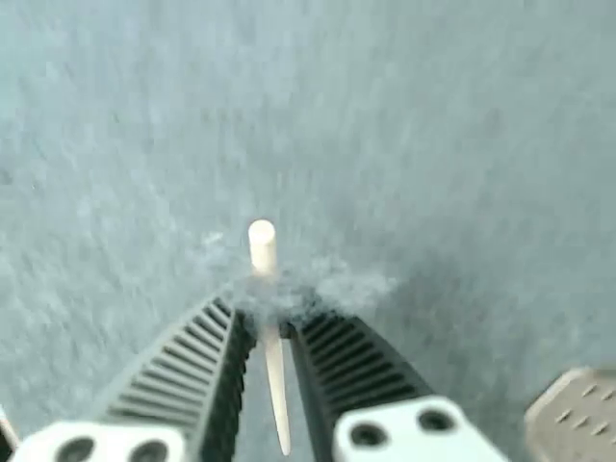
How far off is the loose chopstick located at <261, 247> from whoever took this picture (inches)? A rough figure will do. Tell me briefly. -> About 4 inches from the camera.
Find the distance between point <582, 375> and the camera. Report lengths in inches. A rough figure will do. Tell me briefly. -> Depth: 13 inches.
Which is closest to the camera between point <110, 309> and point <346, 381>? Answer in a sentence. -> Point <346, 381> is the nearer one.
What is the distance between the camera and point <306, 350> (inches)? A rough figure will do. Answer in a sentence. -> I'd say 4 inches.
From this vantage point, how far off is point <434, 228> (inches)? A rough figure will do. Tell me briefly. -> Roughly 13 inches.
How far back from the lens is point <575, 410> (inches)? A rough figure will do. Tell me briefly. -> Close to 12 inches.
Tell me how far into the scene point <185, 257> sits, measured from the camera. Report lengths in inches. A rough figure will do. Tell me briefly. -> 12 inches, roughly.
